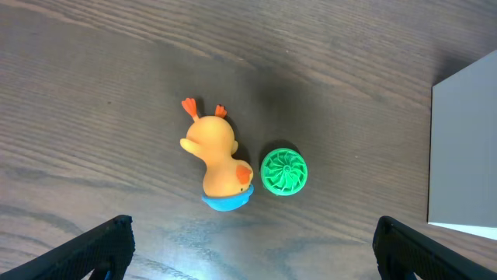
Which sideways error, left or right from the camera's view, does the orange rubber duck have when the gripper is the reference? left
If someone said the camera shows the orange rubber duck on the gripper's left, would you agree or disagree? agree
